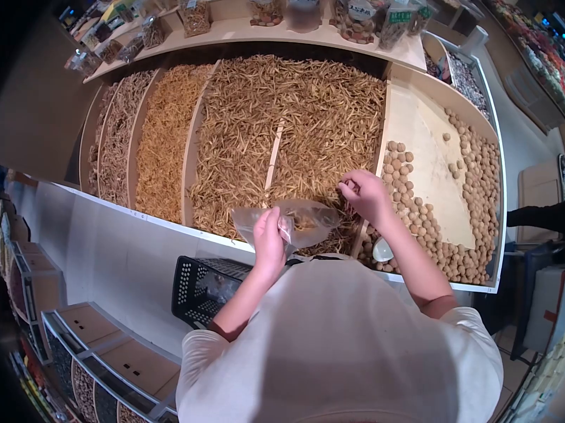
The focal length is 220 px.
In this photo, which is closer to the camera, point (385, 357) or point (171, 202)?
point (385, 357)

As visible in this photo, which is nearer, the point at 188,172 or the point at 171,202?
the point at 188,172

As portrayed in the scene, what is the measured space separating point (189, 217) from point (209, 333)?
479mm

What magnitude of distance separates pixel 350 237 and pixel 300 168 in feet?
0.87

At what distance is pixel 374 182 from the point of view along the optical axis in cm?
40.3

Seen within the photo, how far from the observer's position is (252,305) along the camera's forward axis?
39.9 centimetres

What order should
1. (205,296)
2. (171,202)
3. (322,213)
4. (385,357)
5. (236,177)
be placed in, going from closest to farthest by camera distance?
(385,357) → (322,213) → (236,177) → (171,202) → (205,296)

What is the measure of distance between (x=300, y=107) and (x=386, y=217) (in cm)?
38.9

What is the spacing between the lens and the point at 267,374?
0.650 ft

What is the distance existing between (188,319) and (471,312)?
49.54 inches

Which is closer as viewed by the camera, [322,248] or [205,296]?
[322,248]

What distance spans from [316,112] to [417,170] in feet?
1.33

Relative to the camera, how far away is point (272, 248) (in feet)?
1.33

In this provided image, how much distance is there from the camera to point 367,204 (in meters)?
0.41

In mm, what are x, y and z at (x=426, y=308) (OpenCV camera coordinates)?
(313, 215, 362)

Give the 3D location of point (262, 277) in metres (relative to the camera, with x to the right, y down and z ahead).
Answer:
(-0.041, 0.128, 0.407)

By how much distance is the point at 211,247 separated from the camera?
1.55 metres

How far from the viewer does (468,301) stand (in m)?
1.20

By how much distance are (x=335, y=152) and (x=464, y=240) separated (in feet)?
2.10

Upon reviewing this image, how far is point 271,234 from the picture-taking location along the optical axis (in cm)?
40.7

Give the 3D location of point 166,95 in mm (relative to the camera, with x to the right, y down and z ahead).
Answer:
(-450, -437, 648)

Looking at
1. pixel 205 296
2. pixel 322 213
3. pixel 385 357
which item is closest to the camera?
pixel 385 357

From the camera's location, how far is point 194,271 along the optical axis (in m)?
1.24
